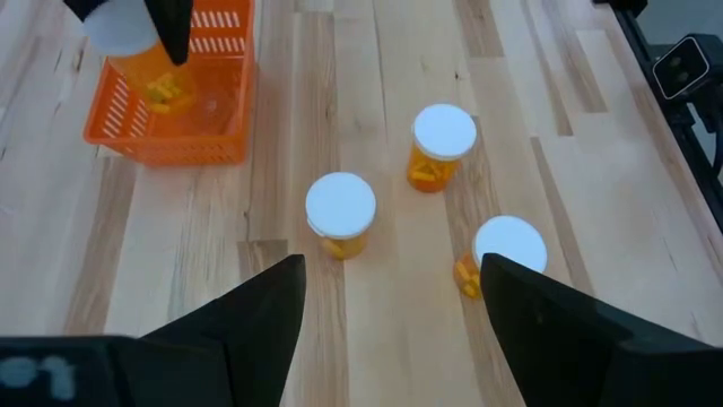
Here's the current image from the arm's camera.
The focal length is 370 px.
Q: Moving sideways, through which edge could the orange basket at (219, 67) leave the frame after the shorter trip: left or right?
A: Left.
Q: If the screen darkens row by row starting at the top, which of the stray bottle at (445, 129) or the round white cap at (508, 237) goes dark first?
A: The stray bottle.
Q: If a level laser beam moves downward across the image from its top, which of the stray bottle at (445, 129) or the round white cap at (508, 237) does it cross first?
A: The stray bottle.
